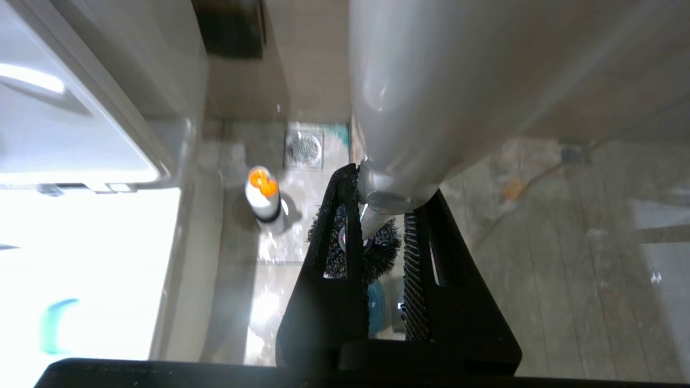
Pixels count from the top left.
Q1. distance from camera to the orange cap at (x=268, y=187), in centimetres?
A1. 59.3 cm

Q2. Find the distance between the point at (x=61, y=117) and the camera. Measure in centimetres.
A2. 29.0 cm

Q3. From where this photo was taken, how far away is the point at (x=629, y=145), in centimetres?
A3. 102.4 cm

